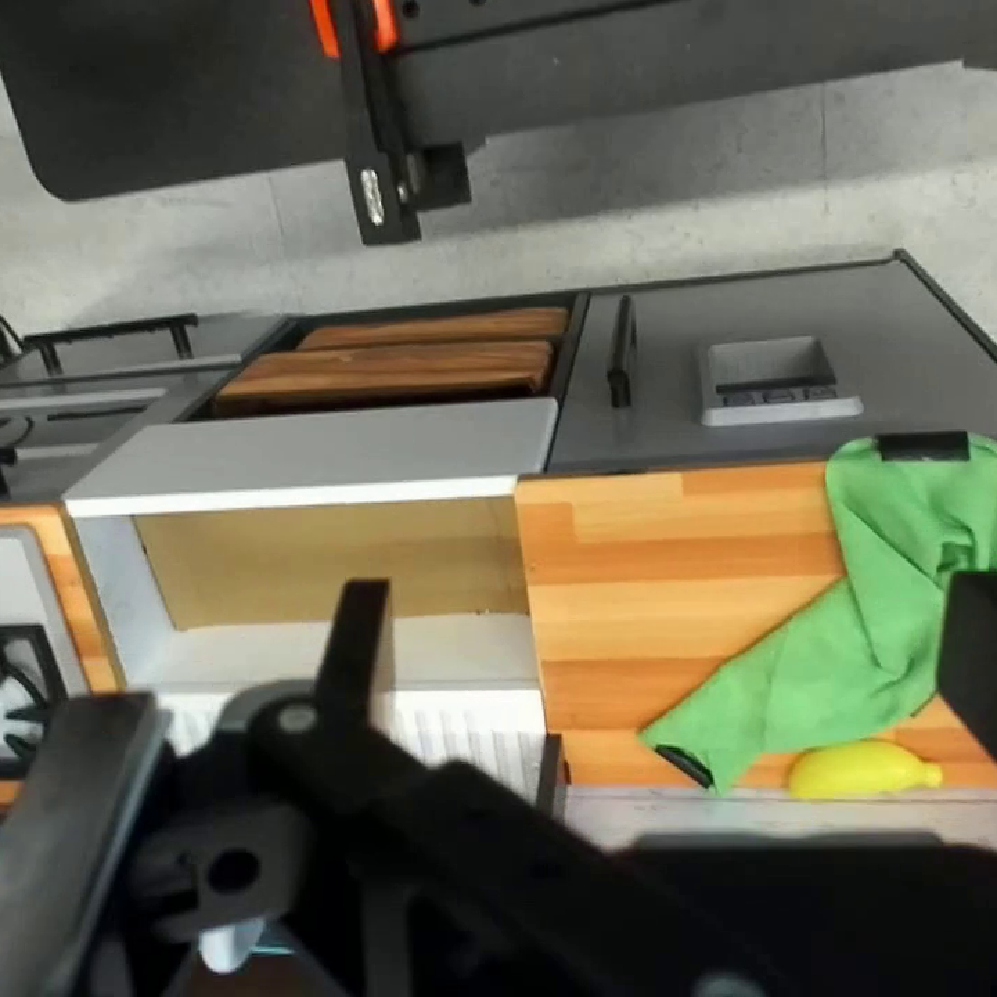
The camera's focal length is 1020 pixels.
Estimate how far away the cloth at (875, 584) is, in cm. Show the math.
Physical size ≈ 27.2 cm
Opposite edges: (746, 772), (979, 435)
Apparent size = √((979 − 746)² + (772 − 435)²) = 410 px
Distance = focal length × physical size / apparent size = 1020 × 27.2 / 410 = 67.7 cm
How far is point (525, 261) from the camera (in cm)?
121.9
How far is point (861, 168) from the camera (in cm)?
111.5
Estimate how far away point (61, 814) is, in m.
0.097
